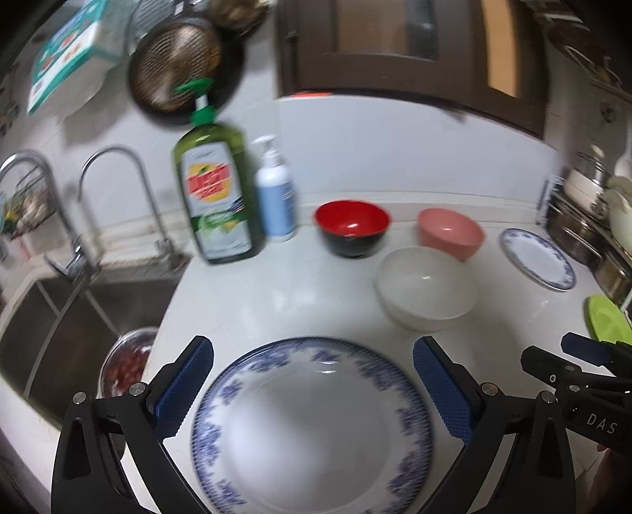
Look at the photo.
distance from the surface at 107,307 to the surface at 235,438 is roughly 50.5 centimetres
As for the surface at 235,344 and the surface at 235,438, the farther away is the surface at 235,344.
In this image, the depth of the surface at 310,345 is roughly 25.0 centimetres.
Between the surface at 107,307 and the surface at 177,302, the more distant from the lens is the surface at 107,307.
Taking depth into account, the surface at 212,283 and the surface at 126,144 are 35.1 centimetres apart.
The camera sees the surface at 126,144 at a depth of 33.2 centimetres.
